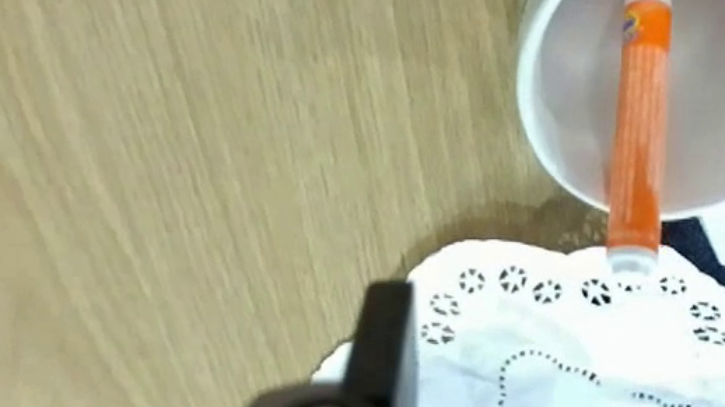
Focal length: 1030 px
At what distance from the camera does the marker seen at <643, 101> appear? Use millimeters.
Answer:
311mm
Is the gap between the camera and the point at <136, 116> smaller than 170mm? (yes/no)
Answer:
no
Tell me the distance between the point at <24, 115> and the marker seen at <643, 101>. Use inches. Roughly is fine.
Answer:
9in
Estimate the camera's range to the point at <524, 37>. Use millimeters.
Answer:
293mm
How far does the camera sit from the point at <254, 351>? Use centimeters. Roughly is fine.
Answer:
45cm
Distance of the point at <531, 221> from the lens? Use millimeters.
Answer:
417mm
